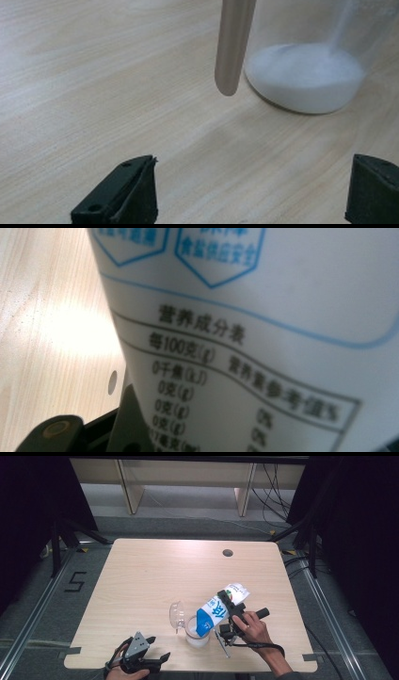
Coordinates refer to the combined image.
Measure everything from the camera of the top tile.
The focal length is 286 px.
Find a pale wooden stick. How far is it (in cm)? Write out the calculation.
Position in the image: (233, 43)
Opposite edges: (219, 40), (245, 45)
Size in pixels = sqrt((245 - 219)^2 + (45 - 40)^2) = 26 px
Physical size ≈ 1.3 cm
Distance from the camera = focal length * physical size / size in pixels = 286 * 1.3 / 26 = 14.3 cm
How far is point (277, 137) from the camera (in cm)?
16.7
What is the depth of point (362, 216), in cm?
8.5
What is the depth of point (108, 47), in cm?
20.4
